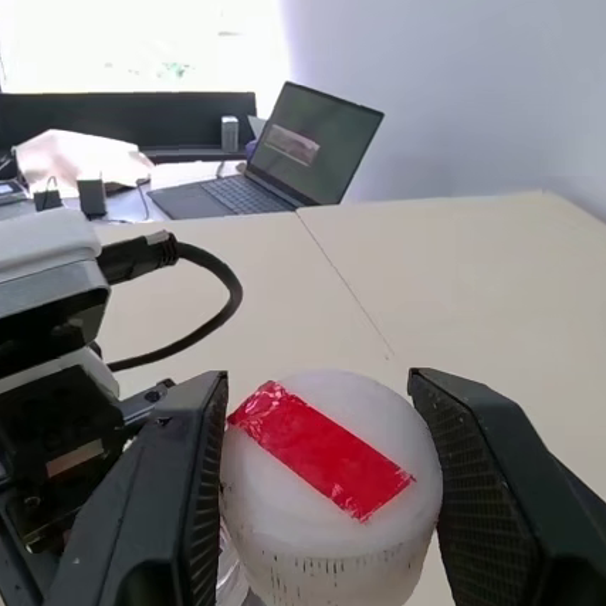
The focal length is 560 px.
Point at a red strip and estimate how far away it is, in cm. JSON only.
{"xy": [315, 447], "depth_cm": 8.5}
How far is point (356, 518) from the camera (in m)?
0.077
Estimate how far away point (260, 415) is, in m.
0.092
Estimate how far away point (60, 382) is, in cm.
17.9
